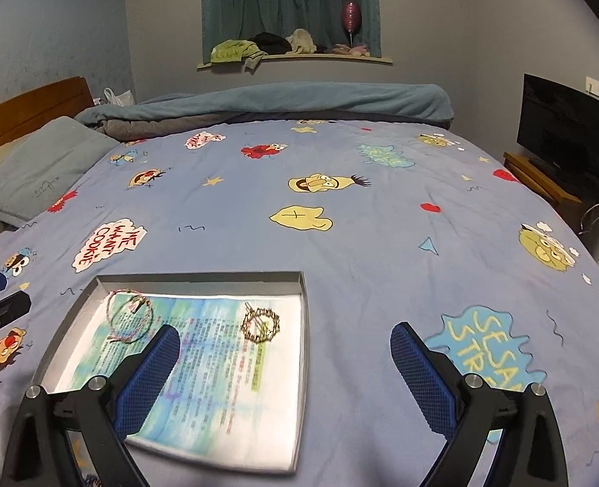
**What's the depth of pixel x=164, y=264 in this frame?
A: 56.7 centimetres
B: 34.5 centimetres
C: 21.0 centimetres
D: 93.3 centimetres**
B

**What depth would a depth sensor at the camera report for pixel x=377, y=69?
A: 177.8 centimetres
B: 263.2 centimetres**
A

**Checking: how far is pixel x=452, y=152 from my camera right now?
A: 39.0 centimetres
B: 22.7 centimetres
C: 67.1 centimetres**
C

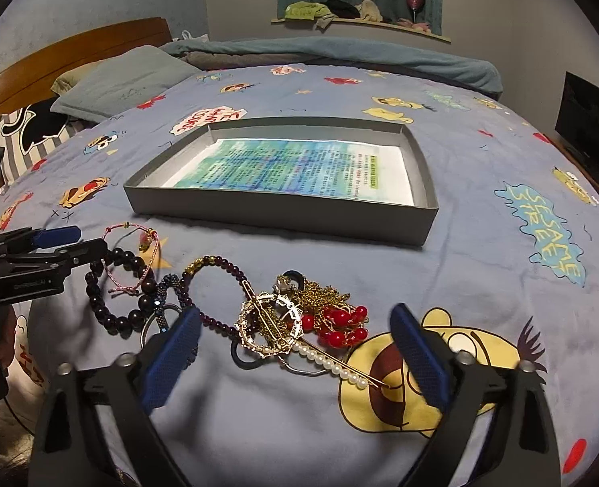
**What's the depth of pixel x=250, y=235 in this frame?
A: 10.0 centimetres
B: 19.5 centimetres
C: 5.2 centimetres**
B

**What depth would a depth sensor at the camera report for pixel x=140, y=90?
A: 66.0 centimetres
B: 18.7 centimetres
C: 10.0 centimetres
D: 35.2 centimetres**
A

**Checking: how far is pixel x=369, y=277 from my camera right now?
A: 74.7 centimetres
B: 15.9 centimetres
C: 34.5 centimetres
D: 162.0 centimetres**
B

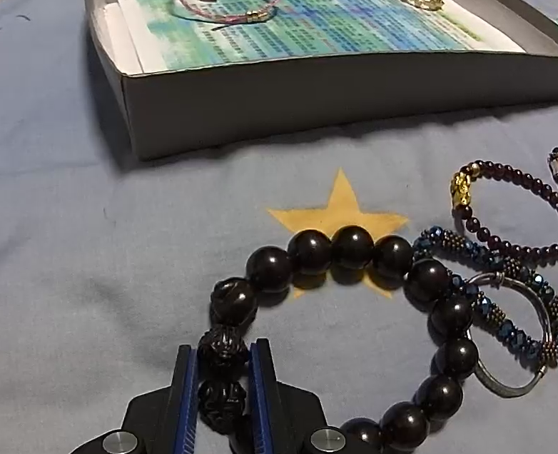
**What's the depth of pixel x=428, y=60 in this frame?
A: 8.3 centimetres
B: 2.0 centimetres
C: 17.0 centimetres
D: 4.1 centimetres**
C

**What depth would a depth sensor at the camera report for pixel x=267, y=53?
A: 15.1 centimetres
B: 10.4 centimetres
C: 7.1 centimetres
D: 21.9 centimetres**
D

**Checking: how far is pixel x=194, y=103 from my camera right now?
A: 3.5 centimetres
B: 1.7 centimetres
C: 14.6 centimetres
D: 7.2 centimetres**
C

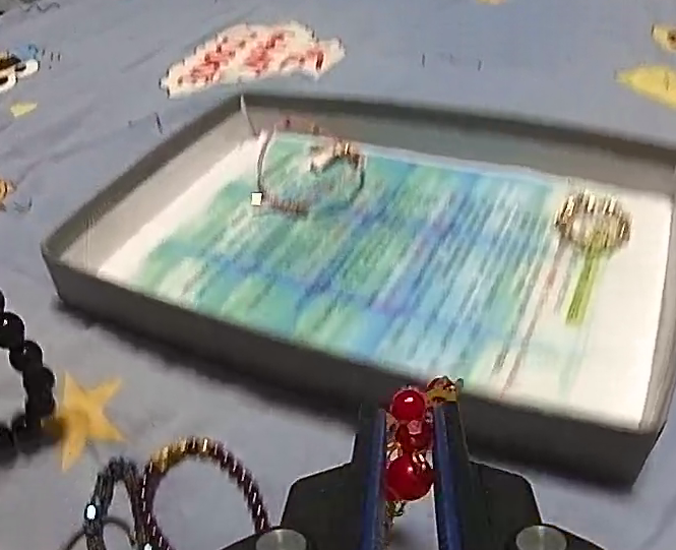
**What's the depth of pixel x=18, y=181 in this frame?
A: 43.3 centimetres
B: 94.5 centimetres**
A

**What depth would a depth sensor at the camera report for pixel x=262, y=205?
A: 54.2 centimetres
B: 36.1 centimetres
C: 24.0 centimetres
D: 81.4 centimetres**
B

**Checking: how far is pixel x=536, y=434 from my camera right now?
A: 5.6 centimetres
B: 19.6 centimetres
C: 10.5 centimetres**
B

